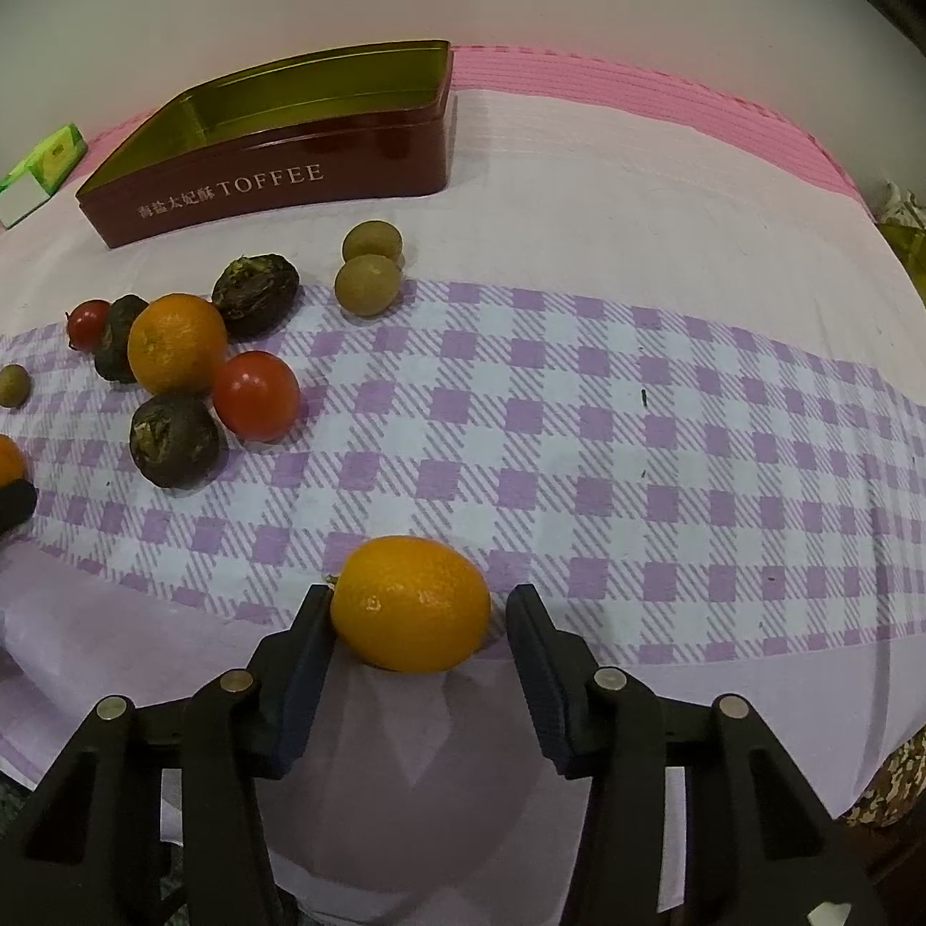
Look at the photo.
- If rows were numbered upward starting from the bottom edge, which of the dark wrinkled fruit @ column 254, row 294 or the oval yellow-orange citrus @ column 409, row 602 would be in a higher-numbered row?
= the dark wrinkled fruit
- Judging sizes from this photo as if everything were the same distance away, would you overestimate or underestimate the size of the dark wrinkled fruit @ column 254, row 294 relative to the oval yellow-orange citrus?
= underestimate
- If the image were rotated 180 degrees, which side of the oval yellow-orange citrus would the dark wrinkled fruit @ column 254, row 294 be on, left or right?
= right
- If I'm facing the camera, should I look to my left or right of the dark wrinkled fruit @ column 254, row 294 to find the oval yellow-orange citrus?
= left
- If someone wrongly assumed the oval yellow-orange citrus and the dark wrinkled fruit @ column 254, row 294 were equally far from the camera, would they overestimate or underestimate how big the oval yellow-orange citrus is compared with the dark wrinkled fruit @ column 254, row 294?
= overestimate
